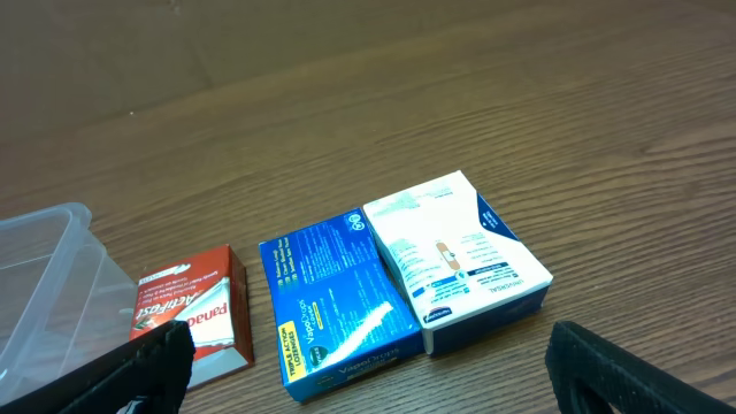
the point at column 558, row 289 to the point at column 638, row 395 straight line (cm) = 19.8
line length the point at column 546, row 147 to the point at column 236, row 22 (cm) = 43.6
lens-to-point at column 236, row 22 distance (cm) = 51.5
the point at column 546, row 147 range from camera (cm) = 34.2
